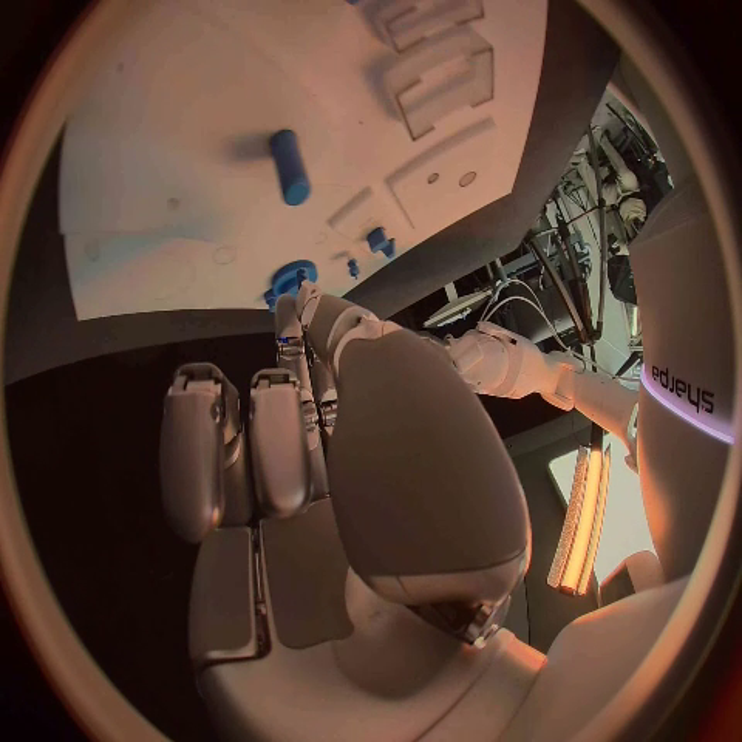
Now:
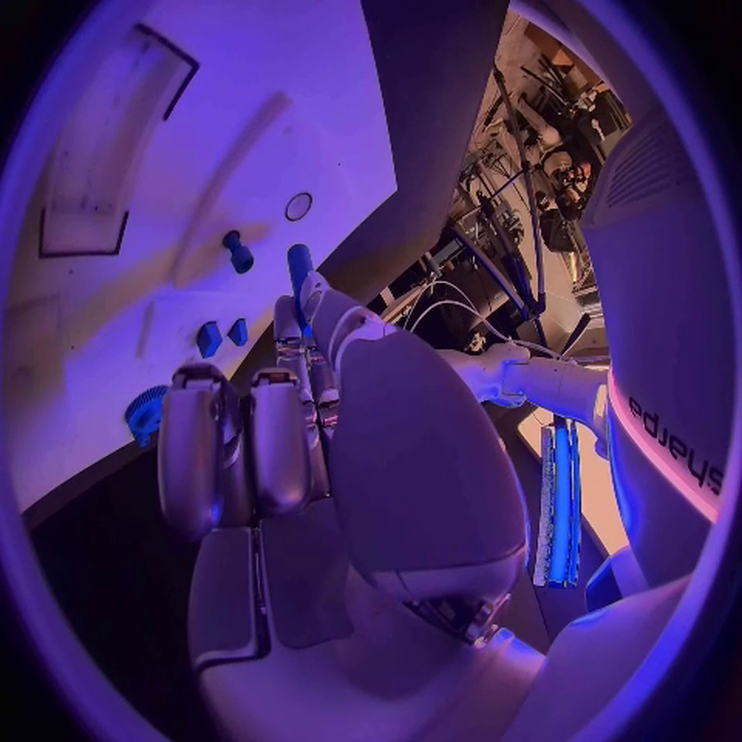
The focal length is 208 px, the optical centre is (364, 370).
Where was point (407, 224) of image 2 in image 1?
[503, 223]
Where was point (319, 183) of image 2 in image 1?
[477, 169]
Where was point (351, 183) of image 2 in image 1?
[490, 177]
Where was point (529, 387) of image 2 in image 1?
[578, 394]
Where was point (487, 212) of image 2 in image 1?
[563, 235]
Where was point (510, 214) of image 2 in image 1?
[582, 246]
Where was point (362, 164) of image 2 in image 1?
[500, 168]
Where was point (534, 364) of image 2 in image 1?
[585, 374]
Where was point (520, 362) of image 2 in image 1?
[574, 370]
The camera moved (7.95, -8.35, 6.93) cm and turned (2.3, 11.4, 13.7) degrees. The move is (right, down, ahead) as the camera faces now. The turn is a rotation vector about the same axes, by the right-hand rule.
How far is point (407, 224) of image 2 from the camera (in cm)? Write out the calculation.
Same point in image 1: (503, 223)
Lens distortion: too large to triangulate
Depth ≈ 32.1 cm
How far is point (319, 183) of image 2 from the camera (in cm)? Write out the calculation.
Same point in image 1: (477, 169)
Lens distortion: too large to triangulate
Depth ≈ 12.9 cm
